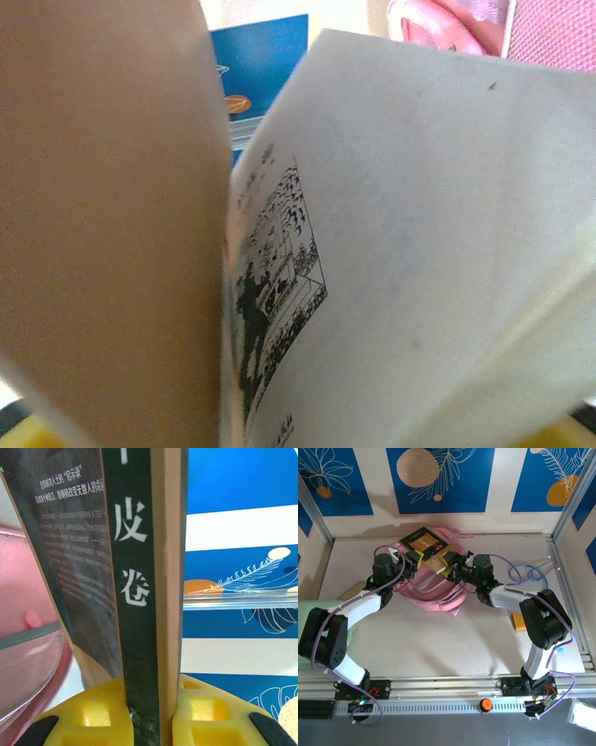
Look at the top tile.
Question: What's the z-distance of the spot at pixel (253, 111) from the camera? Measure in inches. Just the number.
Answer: 26.8

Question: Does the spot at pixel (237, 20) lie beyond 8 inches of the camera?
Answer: Yep.

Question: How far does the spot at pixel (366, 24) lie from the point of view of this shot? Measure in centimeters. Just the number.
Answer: 50.7

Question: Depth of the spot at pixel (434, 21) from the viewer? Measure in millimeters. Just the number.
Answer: 270

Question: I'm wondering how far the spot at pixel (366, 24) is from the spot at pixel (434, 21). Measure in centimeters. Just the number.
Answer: 26.9

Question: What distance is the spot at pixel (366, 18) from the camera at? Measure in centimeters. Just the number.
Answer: 49.5

